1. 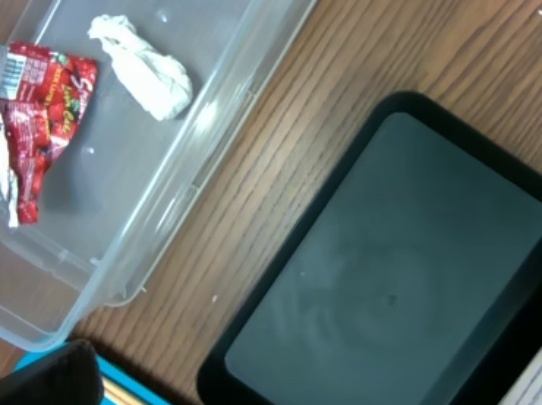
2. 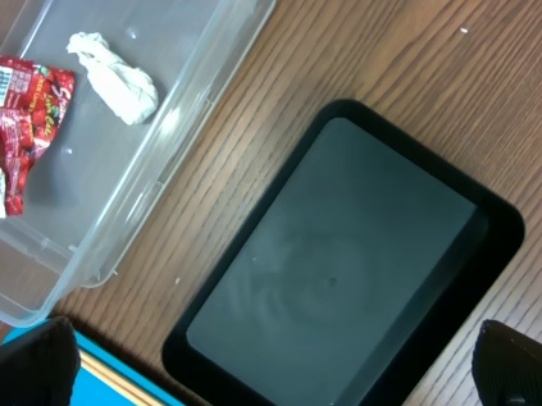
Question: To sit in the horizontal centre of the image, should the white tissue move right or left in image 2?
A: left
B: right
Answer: B: right

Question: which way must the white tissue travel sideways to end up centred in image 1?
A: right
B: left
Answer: A: right

